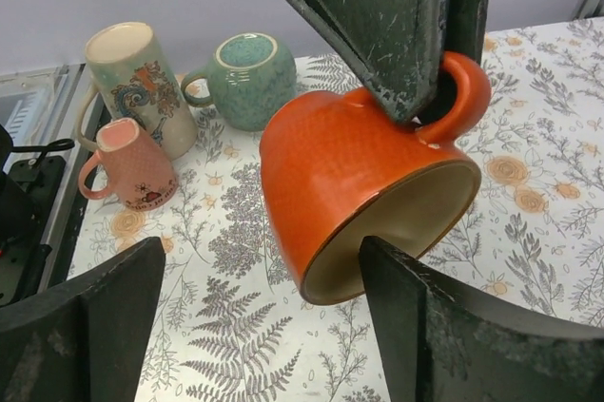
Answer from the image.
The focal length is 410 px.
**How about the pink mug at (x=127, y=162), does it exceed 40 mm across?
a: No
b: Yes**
b

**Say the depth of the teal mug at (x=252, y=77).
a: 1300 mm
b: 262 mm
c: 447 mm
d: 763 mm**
c

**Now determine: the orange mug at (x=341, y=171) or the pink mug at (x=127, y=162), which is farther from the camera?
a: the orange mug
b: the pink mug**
b

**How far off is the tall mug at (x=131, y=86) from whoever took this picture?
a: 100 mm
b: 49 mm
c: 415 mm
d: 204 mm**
c

